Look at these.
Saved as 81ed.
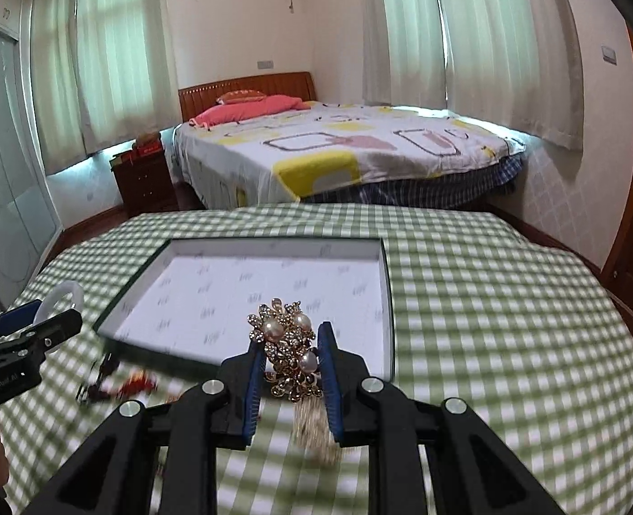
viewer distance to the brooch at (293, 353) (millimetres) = 113
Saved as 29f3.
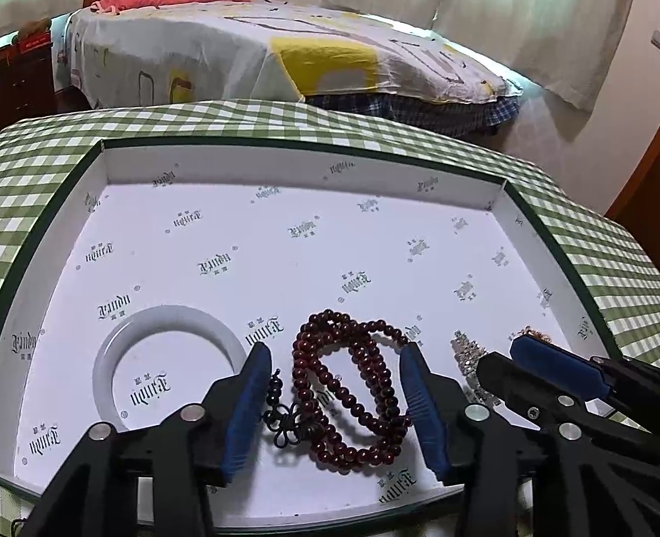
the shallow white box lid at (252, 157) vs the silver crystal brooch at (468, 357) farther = shallow white box lid
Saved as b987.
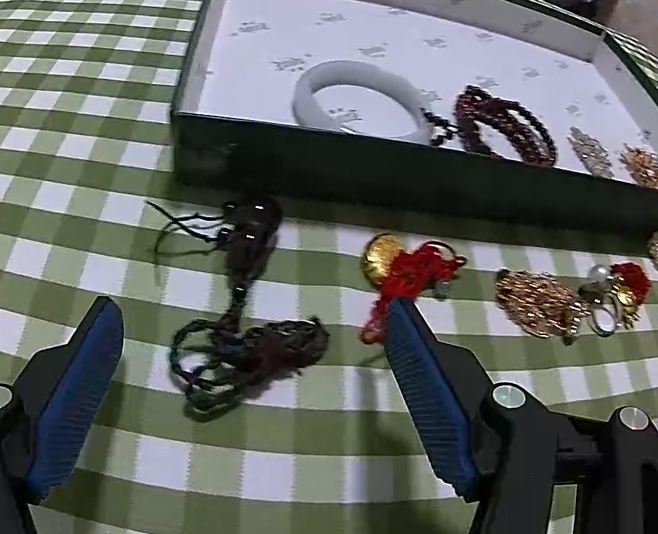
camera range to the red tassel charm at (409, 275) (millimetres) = 157
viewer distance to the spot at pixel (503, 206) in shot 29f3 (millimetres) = 256
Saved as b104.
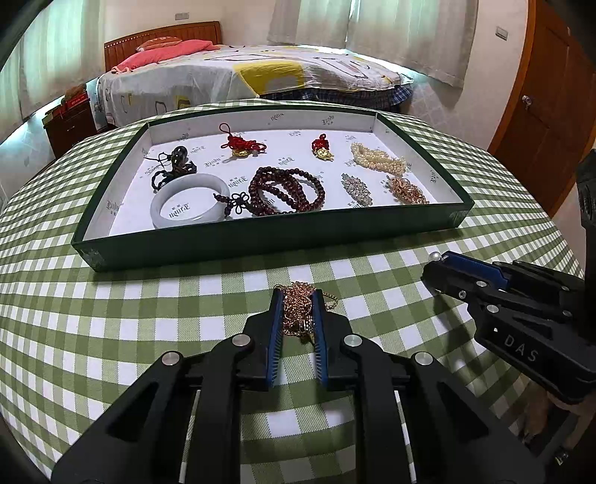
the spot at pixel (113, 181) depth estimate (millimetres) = 157
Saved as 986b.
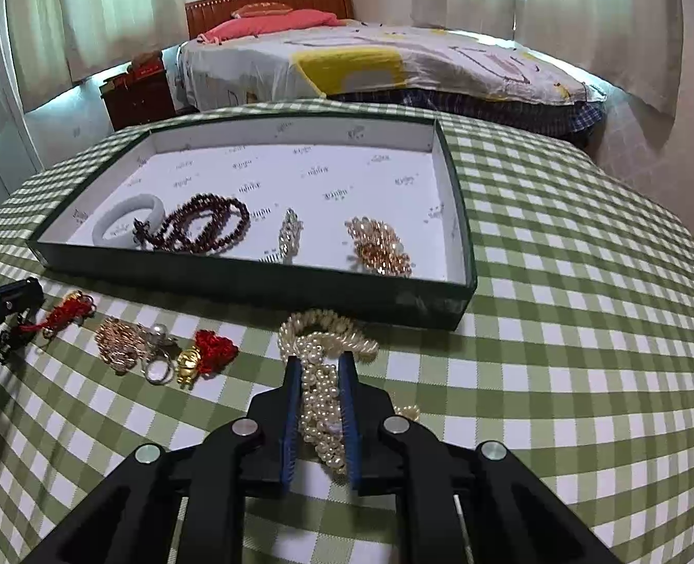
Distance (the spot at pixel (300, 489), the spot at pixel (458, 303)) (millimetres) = 102
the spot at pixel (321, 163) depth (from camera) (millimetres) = 270
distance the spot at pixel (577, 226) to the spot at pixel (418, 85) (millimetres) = 464
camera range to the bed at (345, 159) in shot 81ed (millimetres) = 636
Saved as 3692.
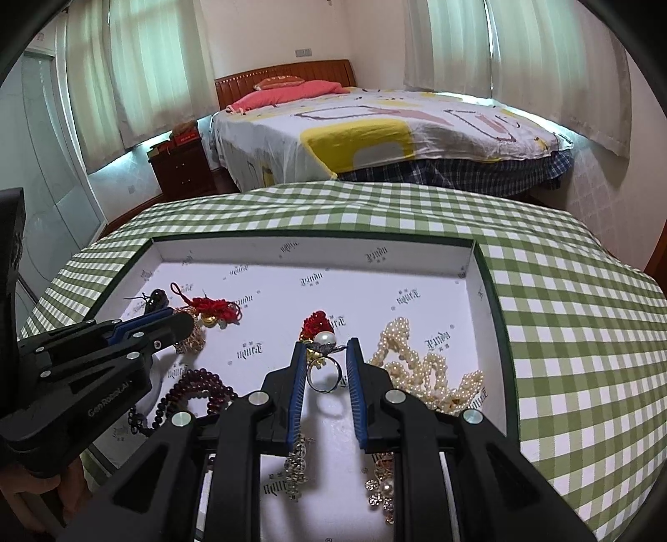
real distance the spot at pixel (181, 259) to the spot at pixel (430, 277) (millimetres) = 253
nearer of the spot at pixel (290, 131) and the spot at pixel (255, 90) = spot at pixel (290, 131)
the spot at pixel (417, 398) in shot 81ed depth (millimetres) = 210
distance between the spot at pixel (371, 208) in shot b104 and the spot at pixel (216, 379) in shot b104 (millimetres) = 125
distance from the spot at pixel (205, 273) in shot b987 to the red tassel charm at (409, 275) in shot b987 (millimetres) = 68
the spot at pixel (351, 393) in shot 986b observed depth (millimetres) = 92
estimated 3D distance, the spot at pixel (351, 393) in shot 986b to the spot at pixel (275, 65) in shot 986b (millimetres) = 575
